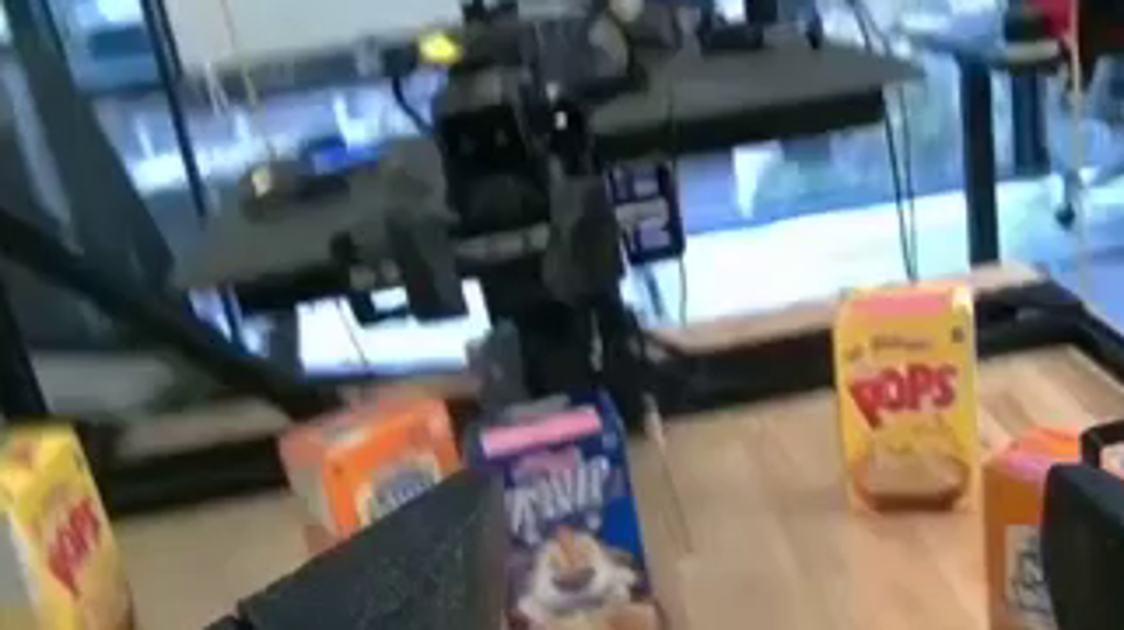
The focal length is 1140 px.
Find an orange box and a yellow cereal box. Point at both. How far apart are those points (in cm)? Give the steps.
Orange box: pixel (365, 456), depth ≈ 55.3 cm
Yellow cereal box: pixel (905, 327), depth ≈ 61.2 cm
Gap in the image plane ≈ 28.1 cm
Depth gap = 61.2 − 55.3 = 5.9 cm
Distance = √(gap in the image plane² + depth gap²) = √(28.1² + 5.9²) = 28.7 cm
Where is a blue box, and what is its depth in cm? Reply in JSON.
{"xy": [554, 442], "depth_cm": 52.4}
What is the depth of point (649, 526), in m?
0.68
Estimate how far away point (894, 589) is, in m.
0.58
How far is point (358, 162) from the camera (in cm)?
144.9
